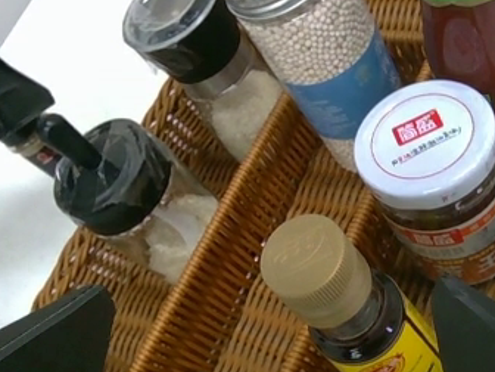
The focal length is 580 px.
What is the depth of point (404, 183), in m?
0.239
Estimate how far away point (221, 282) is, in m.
0.346
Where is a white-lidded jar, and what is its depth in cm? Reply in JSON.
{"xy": [442, 176], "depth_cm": 23.3}
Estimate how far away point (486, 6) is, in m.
0.226
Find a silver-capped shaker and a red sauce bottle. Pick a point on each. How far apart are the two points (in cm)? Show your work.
Silver-capped shaker: pixel (310, 15), depth ≈ 26.4 cm
Red sauce bottle: pixel (479, 0), depth ≈ 22.4 cm
Difference across the image ≈ 6.5 cm
Depth difference = 26.4 - 22.4 = 4.0 cm
Total distance = √(difference across the image² + depth difference²) = √(6.5² + 4.0²) = 7.6 cm
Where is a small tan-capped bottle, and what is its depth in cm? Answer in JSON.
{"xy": [354, 319], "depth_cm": 18.6}
